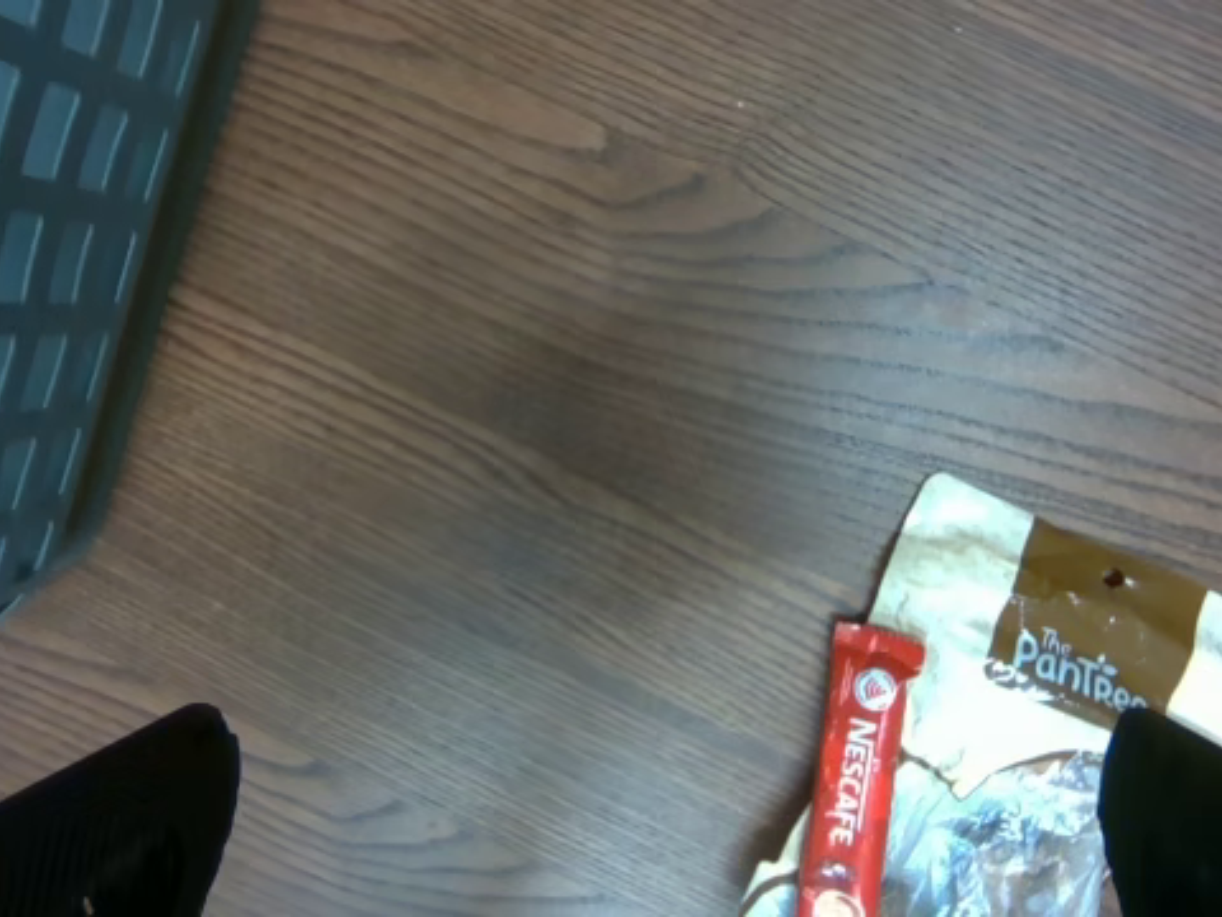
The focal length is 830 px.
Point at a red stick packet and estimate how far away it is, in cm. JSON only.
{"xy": [874, 653], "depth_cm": 30.7}
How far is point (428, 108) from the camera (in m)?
0.31
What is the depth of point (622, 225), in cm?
31.2
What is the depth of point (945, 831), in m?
0.32
